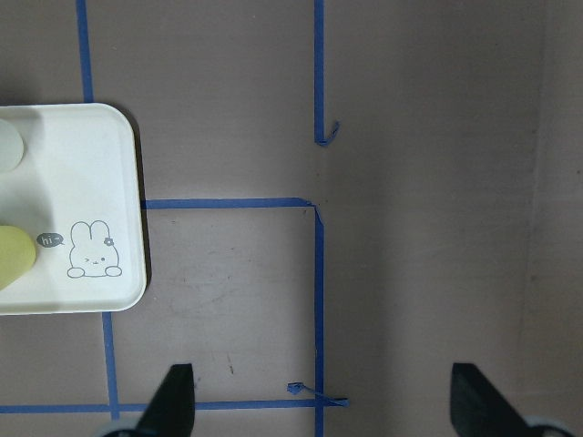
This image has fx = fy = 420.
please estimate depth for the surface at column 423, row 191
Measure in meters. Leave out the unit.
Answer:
0.464
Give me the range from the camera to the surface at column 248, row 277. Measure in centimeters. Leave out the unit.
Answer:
47.5
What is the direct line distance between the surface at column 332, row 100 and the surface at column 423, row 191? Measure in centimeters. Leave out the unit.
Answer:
14.0
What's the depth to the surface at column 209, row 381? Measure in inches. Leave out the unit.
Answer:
19.4
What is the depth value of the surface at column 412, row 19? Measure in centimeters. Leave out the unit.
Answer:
43.5
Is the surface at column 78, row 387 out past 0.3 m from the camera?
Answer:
yes
